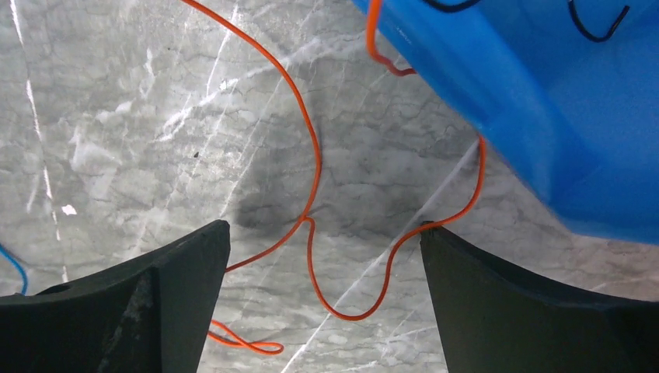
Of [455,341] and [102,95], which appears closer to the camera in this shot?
[455,341]

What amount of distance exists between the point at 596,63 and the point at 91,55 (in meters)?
0.19

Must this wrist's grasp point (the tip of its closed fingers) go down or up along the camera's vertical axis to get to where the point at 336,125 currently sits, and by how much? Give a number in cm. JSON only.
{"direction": "up", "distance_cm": 4.3}

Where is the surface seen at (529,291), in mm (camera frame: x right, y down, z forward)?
(41, 22, 71)

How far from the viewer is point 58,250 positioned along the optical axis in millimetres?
176

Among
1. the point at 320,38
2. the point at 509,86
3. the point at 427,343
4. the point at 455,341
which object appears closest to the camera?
the point at 509,86

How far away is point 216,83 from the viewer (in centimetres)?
13.5

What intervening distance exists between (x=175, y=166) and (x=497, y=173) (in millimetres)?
140

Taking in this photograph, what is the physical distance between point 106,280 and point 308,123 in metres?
0.09

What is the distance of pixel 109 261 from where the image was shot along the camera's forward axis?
0.577 ft

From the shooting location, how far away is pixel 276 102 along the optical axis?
0.14 meters

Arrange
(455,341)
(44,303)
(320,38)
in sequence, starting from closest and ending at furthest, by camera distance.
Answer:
(44,303) → (455,341) → (320,38)

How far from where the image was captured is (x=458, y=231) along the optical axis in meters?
0.15

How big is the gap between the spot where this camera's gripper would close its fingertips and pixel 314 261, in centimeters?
2.5

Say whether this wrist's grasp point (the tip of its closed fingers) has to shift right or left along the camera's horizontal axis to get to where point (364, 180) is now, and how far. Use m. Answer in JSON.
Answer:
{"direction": "right", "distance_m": 0.018}

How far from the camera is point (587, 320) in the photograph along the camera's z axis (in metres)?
0.05

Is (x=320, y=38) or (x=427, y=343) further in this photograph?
(x=427, y=343)

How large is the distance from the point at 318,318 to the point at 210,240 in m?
0.08

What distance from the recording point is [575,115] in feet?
0.39

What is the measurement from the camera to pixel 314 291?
0.565 feet

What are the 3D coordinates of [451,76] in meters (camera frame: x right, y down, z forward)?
(0.026, -0.025, 0.077)

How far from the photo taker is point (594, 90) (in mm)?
117

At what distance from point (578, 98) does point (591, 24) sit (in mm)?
24

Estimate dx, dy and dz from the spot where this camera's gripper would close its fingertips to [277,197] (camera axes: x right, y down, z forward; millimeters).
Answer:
(-20, -13, 4)

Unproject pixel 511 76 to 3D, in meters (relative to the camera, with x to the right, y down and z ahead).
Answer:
(0.040, -0.024, 0.075)

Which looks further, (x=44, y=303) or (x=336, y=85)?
(x=336, y=85)
